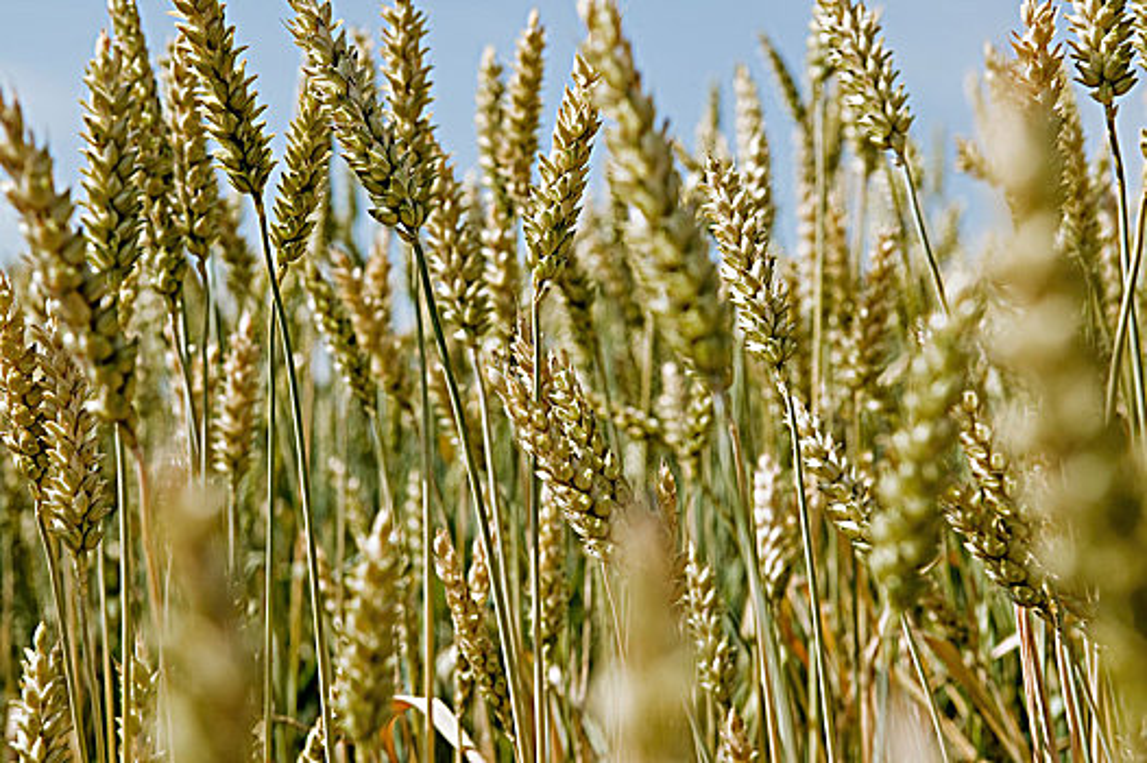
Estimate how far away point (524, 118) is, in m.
1.419
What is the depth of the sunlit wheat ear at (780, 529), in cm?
139.7
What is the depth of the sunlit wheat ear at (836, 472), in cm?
119.0
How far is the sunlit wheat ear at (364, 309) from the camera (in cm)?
141.5
